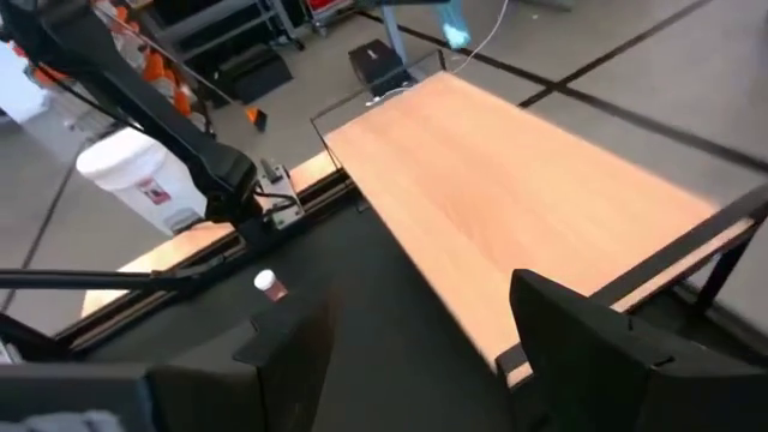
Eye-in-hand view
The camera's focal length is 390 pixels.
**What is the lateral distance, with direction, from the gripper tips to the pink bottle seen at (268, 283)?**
Left 6.4 inches.

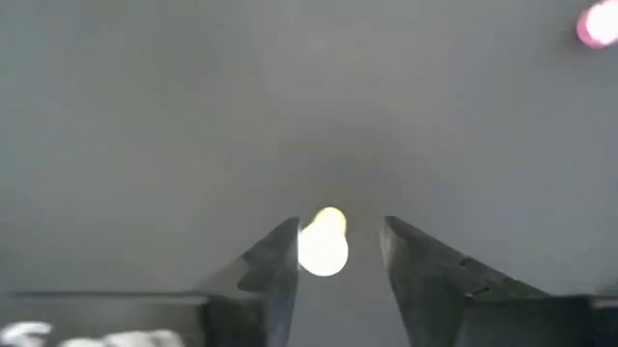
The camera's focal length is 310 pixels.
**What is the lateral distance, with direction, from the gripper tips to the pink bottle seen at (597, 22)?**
Right 6.0 inches.

